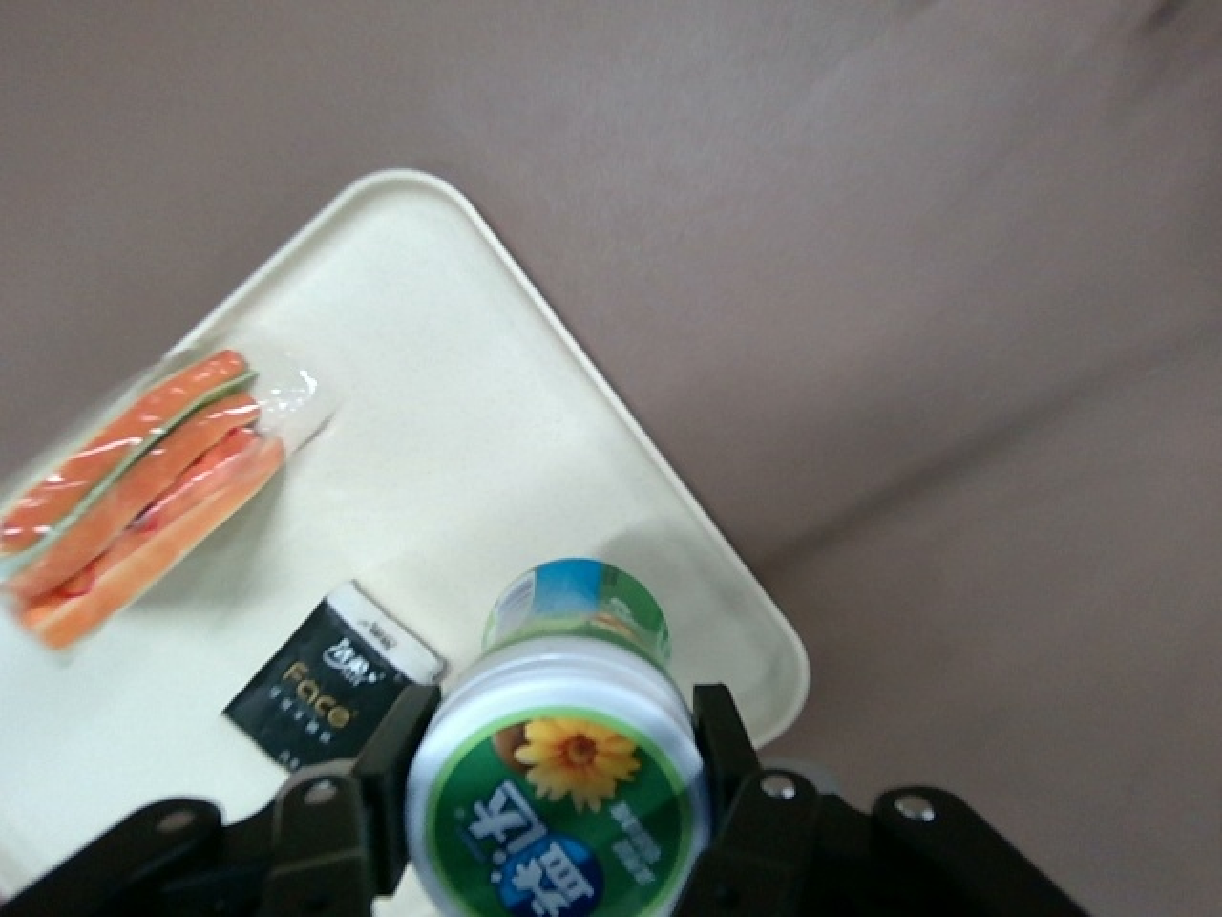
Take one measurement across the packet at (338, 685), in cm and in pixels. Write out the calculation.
Real size ~ 7.5 cm
Edge pixels: (273, 758), (397, 621)
Size in pixels = sqrt((397 - 273)**2 + (758 - 621)**2) = 185 px
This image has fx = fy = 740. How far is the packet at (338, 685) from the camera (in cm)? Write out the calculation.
Distance from the camera = focal length * real size / size in pixels = 740 * 7.5 / 185 = 30.0 cm
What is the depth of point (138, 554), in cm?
23.7
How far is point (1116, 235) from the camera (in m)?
0.258
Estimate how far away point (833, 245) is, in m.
0.268
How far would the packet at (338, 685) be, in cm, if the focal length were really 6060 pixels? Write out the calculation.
Distance from the camera = focal length * real size / size in pixels = 6060 * 7.5 / 185 = 245.7 cm
